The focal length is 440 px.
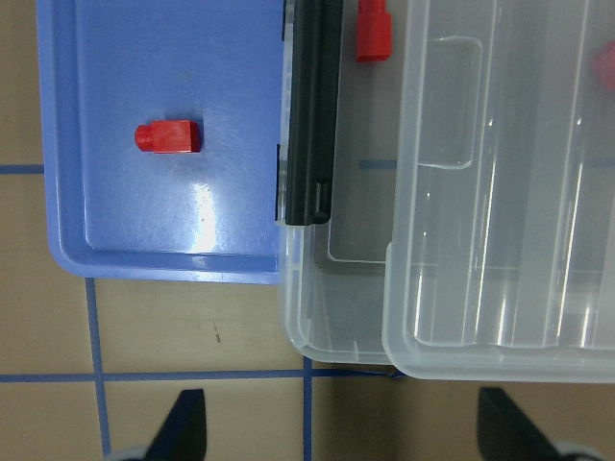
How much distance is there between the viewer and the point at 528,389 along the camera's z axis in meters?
0.52

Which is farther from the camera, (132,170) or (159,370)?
(159,370)

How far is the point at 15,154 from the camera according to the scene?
0.46m

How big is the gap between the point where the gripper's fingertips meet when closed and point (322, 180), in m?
0.17

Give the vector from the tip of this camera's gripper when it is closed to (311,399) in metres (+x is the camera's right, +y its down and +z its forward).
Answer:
(-0.012, 0.138, 0.356)

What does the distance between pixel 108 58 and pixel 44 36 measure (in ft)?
0.18

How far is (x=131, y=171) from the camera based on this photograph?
46.6 cm

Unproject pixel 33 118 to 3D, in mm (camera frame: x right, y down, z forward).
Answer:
(-286, -115, 455)

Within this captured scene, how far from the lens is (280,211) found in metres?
0.31

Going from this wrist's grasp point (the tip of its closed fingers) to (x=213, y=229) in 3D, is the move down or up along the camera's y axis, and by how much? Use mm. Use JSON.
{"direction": "up", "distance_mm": 60}

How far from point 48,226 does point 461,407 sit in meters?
0.50

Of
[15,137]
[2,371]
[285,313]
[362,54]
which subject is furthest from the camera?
[2,371]

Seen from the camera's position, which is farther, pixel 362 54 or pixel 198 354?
pixel 198 354

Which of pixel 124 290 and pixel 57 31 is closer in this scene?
pixel 57 31

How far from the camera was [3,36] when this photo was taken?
0.44 m

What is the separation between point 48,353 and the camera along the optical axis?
1.641 ft

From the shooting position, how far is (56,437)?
20.42 inches

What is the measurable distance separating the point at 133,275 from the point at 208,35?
255 mm

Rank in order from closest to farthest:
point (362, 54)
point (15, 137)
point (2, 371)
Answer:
1. point (362, 54)
2. point (15, 137)
3. point (2, 371)

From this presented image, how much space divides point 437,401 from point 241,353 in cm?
23.6

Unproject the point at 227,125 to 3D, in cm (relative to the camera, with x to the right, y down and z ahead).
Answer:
(-8.7, -10.9, 46.0)

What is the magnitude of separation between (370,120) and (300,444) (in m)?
0.38

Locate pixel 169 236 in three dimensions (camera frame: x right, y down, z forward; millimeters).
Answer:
(-153, 7, 479)

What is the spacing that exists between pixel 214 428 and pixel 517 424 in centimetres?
47.1

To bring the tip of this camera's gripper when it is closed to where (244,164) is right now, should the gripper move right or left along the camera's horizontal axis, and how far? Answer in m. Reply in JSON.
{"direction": "left", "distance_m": 0.082}

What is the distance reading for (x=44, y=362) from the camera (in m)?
0.50

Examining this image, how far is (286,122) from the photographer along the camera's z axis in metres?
0.30
